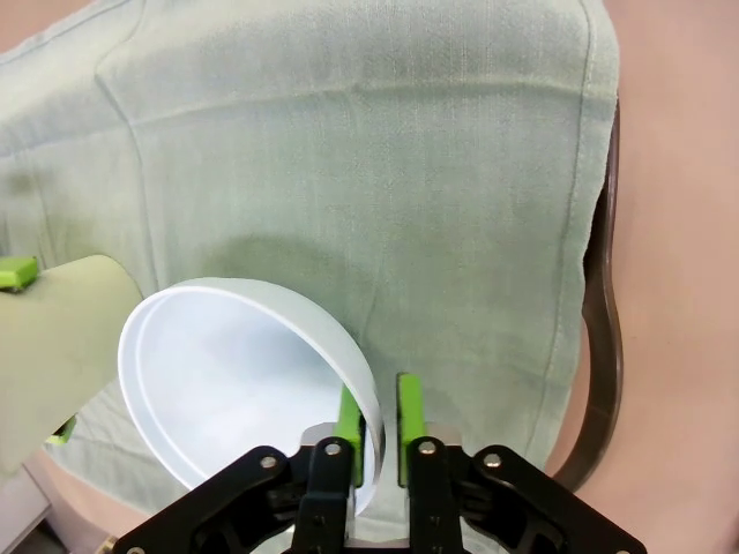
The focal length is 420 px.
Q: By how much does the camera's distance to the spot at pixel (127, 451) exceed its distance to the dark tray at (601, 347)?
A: Around 13.1 cm.
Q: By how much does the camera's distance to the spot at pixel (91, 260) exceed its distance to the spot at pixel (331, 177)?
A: Around 3.7 cm.
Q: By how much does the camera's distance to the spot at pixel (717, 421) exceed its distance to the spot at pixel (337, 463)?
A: Around 5.8 cm.
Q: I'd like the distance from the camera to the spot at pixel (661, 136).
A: Around 12.4 cm.
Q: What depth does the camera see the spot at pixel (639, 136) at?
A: Around 12.7 cm.
